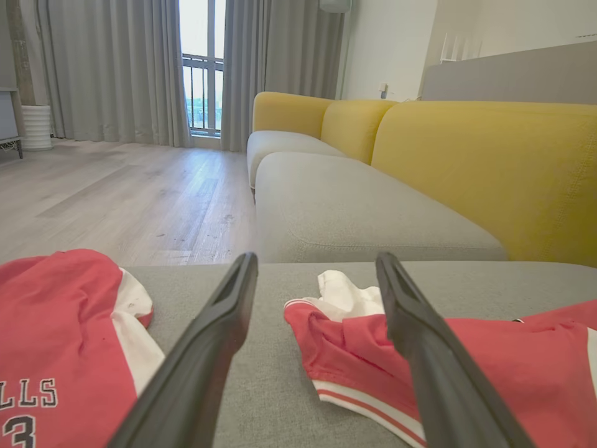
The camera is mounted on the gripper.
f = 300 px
Depth of the spot at pixel (356, 302) from the viewer? Answer: About 0.30 metres
Between the spot at pixel (418, 135) and the spot at pixel (337, 116), how far is it? Answer: About 1.15 metres
What is the distance between the spot at pixel (102, 172) and the spot at pixel (353, 414), measured point to point? Answer: About 2.47 metres
From where this photo was taken, how far away is the spot at pixel (337, 116)? Answer: About 2.27 metres
Find the depth of the spot at pixel (353, 414). Answer: About 0.21 metres
delta depth the spot at pixel (102, 172) vs the spot at pixel (573, 172)? Answer: About 1.56 metres
Which object, the spot at pixel (418, 135) or the spot at pixel (418, 23), has more distance to the camera? Answer: The spot at pixel (418, 23)
